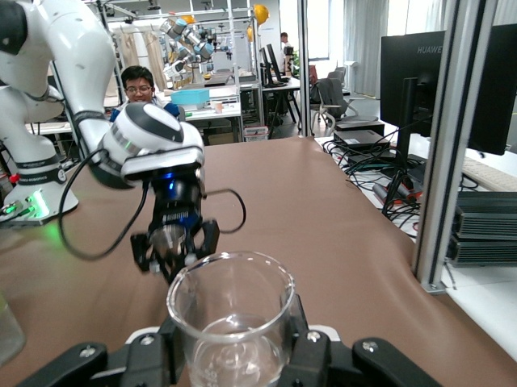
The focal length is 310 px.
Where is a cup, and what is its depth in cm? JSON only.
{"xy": [229, 300], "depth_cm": 15.8}
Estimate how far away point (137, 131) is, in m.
0.440
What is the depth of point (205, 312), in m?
0.153
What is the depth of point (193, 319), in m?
0.147
